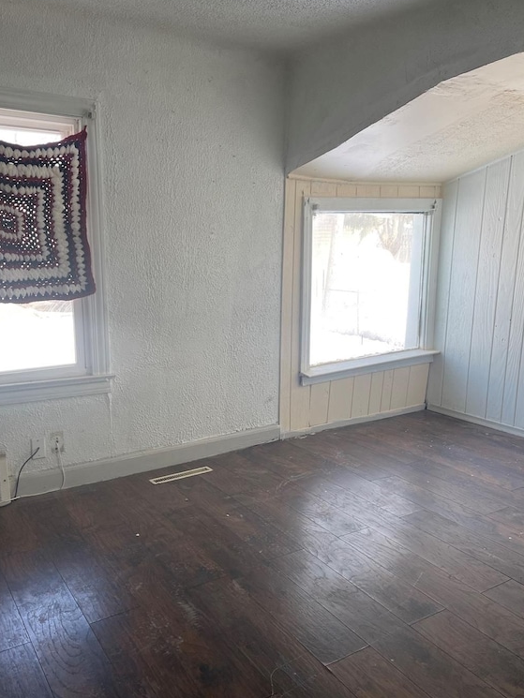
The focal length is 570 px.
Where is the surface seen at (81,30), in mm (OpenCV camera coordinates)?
(-852, -1497, 2688)

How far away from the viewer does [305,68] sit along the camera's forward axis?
10.6 ft

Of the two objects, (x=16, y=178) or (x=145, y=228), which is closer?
(x=16, y=178)

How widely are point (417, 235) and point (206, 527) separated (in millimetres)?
2776

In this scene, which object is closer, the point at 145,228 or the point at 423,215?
the point at 145,228

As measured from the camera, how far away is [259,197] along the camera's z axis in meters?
3.40

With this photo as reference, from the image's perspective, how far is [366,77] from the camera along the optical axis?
2.84m

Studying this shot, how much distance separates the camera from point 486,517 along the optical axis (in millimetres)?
2674

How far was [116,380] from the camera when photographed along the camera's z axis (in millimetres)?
3038

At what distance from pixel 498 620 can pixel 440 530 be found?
24.6 inches

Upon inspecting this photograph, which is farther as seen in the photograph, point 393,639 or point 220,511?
point 220,511

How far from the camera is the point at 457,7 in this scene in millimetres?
2389

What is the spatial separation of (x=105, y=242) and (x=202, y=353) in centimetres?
85

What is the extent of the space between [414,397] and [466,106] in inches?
89.0

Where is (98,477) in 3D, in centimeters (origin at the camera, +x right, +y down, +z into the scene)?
(-89, 70, 303)

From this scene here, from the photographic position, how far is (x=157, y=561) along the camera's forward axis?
2256 millimetres

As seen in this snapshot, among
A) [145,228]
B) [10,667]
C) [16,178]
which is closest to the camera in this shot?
[10,667]

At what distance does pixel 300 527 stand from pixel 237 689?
100 cm

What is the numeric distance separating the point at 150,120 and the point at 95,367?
132cm

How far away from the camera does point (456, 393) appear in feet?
14.1

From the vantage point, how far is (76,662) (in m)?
1.69

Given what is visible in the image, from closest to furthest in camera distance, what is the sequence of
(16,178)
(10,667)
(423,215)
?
(10,667)
(16,178)
(423,215)

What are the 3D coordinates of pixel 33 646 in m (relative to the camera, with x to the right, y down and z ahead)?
(-0.73, 0.95, 1.75)
